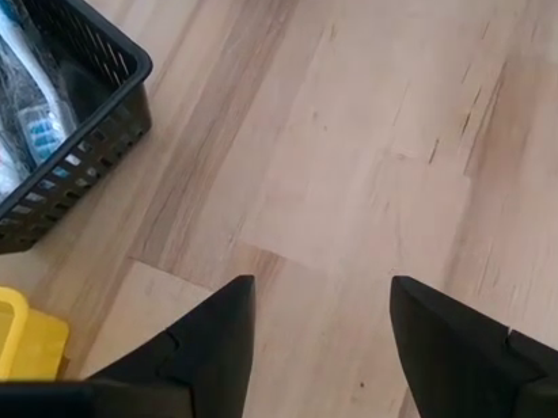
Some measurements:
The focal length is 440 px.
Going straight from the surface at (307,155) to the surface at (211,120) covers 5.2 centimetres.
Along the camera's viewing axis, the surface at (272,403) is 18.4 centimetres out.
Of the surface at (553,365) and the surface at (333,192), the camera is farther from the surface at (333,192).
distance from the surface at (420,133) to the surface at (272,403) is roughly 14.2 centimetres
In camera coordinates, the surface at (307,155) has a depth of 21.3 centimetres.
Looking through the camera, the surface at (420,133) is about 21.2 centimetres away.
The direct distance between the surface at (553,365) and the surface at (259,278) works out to 14.6 centimetres.
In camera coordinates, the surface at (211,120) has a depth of 22.1 centimetres.
